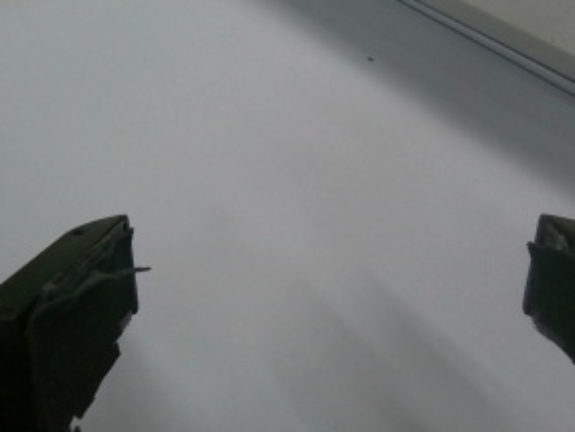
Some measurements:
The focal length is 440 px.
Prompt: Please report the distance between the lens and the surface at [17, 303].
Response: The depth is 6.1 centimetres.

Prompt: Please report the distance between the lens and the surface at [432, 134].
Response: The depth is 17.4 centimetres.

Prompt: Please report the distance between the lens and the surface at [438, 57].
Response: The depth is 19.6 centimetres.

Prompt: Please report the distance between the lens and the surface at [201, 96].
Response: The depth is 19.3 centimetres.

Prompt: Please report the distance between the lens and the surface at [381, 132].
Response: The depth is 17.6 centimetres.

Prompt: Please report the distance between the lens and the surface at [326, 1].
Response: The depth is 22.2 centimetres.

